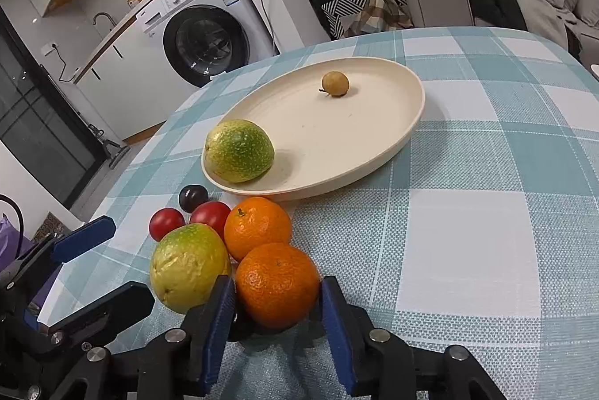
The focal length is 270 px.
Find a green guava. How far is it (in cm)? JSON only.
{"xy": [239, 151], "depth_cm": 18.4}
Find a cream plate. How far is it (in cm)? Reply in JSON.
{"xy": [378, 134], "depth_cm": 18.7}
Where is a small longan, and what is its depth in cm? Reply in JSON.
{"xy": [335, 84], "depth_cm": 23.1}
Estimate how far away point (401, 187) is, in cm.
15.3
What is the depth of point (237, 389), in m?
0.12
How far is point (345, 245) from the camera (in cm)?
14.8
